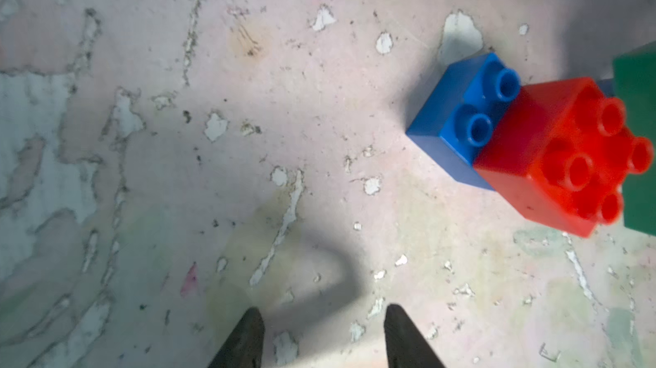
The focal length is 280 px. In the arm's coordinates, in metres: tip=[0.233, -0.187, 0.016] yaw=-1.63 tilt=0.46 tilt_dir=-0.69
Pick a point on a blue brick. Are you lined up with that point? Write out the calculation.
Blue brick: pixel (476, 90)
Spot straight below the gripper: (319, 301)
Offset right in the image ≈ 0.046 m
Offset up in the image ≈ 0.069 m
Image right, in the arm's axes = (cos(yaw), sin(yaw)) = (cos(-1.63), sin(-1.63)) = (-0.059, -0.998)
Image up, in the arm's axes = (-sin(yaw), cos(yaw)) = (0.998, -0.059)
Move = offset right × image right + offset up × image up = 0.046 × (-0.059, -0.998) + 0.069 × (0.998, -0.059) = (0.066, -0.050) m
New position = tip + move = (0.233, -0.187) + (0.066, -0.050) = (0.299, -0.237) m
Distance to move = √(0.066² + (-0.050)²) = 0.083 m
Lined up (within 0.02 m)? 0.083 ≥ 0.02, so no
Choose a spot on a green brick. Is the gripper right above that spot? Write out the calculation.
Green brick: pixel (647, 212)
Spot straight below the gripper: (319, 301)
Offset right in the image ≈ 0.124 m
Offset up in the image ≈ 0.027 m
Image right, in the arm's axes = (cos(yaw), sin(yaw)) = (cos(-1.63), sin(-1.63)) = (-0.059, -0.998)
Image up, in the arm's axes = (-sin(yaw), cos(yaw)) = (0.998, -0.059)
Move = offset right × image right + offset up × image up = 0.124 × (-0.059, -0.998) + 0.027 × (0.998, -0.059) = (0.020, -0.125) m
New position = tip + move = (0.233, -0.187) + (0.020, -0.125) = (0.253, -0.312) m
Distance to move = √(0.020² + (-0.125)²) = 0.127 m
Lined up (within 0.02 m)? 0.127 ≥ 0.02, so no
